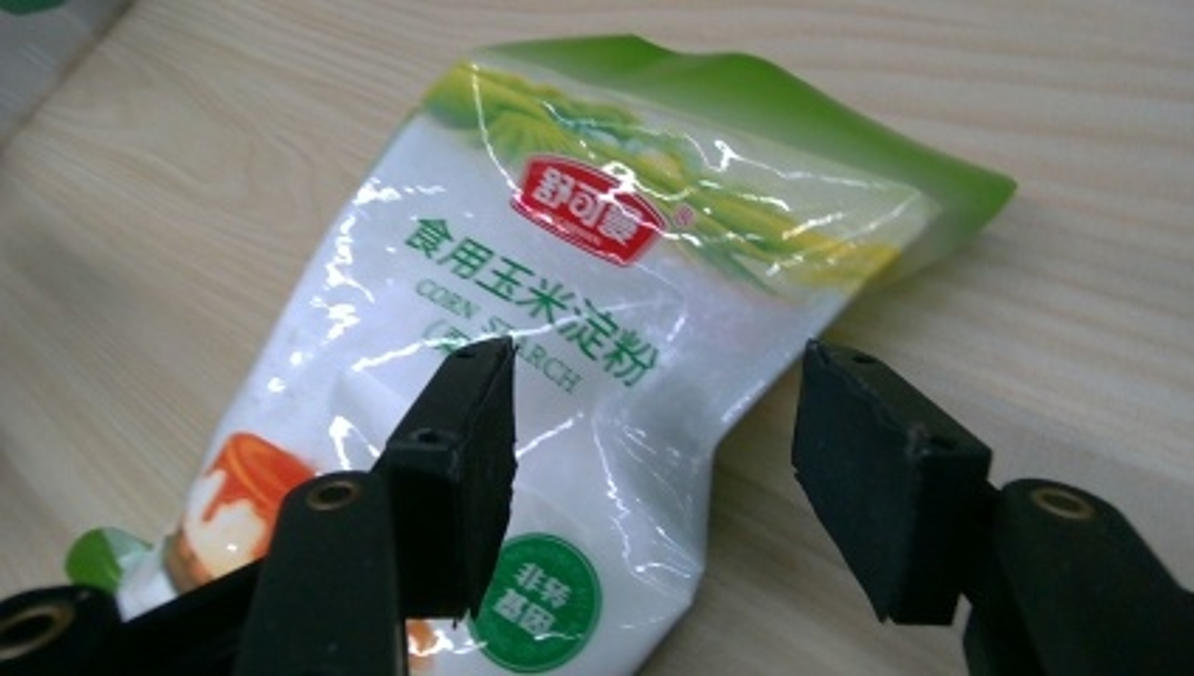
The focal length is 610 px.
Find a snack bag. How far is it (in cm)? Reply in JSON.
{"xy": [629, 204], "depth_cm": 14.5}
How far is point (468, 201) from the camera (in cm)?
15.4
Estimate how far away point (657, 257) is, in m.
0.14
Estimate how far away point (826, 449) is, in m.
0.09
